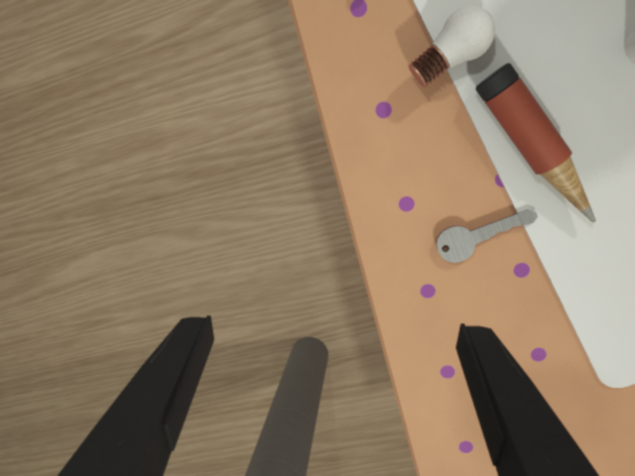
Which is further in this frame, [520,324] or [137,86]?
[137,86]

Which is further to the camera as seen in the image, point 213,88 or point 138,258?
point 138,258

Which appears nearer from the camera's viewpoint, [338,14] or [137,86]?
[338,14]

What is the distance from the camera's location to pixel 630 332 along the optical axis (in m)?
0.24

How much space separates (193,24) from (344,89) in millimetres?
829

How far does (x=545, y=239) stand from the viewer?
230 millimetres

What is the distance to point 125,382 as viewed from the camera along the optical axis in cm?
112.8

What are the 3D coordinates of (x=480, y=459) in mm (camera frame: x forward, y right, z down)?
(265, 98, 134)

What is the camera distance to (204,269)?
103.5cm

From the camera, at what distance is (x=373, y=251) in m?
0.24

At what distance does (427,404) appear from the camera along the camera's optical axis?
0.26 metres

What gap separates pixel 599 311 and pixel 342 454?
3.301 feet

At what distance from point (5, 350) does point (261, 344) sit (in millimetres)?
688

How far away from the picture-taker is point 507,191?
0.746ft

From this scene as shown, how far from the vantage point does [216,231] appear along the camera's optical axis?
3.318 ft

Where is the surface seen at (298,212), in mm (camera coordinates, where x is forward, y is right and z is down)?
(980, -43, -56)

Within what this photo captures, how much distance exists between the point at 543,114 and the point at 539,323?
4.46 inches

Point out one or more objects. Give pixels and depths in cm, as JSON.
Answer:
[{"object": "key", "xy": [468, 239], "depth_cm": 23.2}, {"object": "bulb", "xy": [455, 43], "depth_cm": 19.6}, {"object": "marker", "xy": [533, 134], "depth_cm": 20.3}]
